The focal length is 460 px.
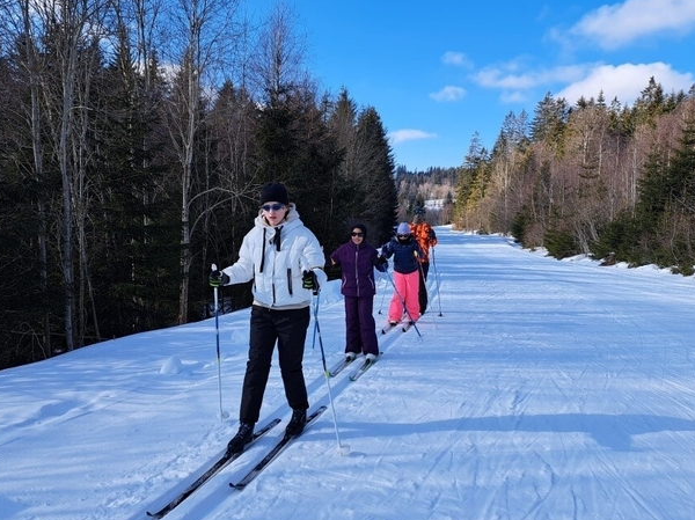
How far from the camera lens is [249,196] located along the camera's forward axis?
51.1 ft

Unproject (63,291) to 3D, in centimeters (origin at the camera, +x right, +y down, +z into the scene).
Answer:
(-637, 70, 1003)

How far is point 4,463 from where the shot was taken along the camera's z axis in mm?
3151

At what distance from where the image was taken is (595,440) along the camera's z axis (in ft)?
12.5

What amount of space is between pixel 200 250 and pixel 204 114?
202 inches

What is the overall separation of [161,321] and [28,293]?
4925 mm

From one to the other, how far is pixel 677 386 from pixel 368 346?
11.2ft

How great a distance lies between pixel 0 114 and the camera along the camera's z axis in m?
11.7

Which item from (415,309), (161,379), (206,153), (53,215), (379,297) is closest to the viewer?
(161,379)

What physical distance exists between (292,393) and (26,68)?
10.9 meters

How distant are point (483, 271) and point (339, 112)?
61.6 ft

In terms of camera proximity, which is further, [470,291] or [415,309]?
[470,291]

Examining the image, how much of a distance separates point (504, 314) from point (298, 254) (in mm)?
7370

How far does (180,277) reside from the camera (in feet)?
44.8

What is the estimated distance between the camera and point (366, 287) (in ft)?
20.0

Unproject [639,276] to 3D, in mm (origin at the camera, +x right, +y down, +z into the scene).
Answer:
(13109, 716, 21811)

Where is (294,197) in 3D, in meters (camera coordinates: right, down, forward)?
(-1.99, -2.34, 17.25)

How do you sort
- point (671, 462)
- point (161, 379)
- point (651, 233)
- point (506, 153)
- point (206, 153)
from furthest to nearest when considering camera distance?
1. point (506, 153)
2. point (651, 233)
3. point (206, 153)
4. point (161, 379)
5. point (671, 462)

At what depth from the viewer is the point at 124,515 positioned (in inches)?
102

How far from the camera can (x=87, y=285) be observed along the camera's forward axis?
1236 centimetres

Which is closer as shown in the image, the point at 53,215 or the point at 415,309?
the point at 415,309

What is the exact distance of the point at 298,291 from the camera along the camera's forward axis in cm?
362
